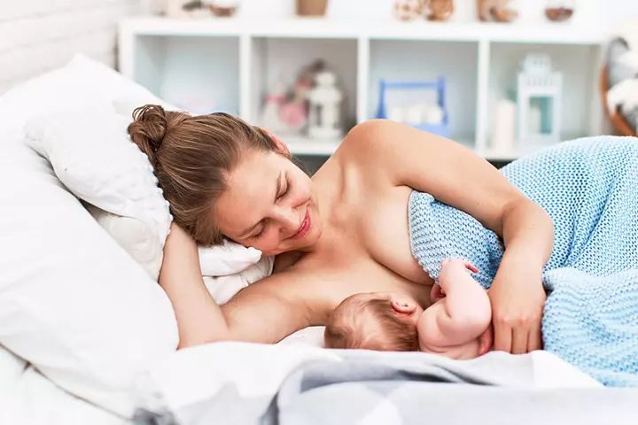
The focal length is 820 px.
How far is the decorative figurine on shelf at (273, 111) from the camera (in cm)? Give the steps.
Edge pixels: (276, 82), (275, 133)
Physical size ≈ 21.7 cm
Apparent size = √((276 - 275)² + (133 - 82)²) = 51 px
Distance from the camera = focal length · physical size / apparent size = 820 · 21.7 / 51 = 348.9 cm
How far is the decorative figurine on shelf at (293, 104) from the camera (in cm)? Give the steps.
Edge pixels: (300, 78), (292, 129)
Physical size ≈ 21.7 cm
Apparent size = √((300 - 292)² + (129 - 78)²) = 52 px
Distance from the camera = focal length · physical size / apparent size = 820 · 21.7 / 52 = 342.2 cm
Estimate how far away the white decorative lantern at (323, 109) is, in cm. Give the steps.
Edge pixels: (325, 70), (324, 140)
Physical size ≈ 28.9 cm
Apparent size = √((325 - 324)² + (140 - 70)²) = 70 px
Distance from the camera = focal length · physical size / apparent size = 820 · 28.9 / 70 = 338.5 cm
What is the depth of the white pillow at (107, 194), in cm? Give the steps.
Edge pixels: (29, 119), (160, 263)
Physical size ≈ 31.0 cm
Apparent size = √((160 - 29)² + (263 - 119)²) = 195 px
Distance from the camera = focal length · physical size / apparent size = 820 · 31.0 / 195 = 130.4 cm
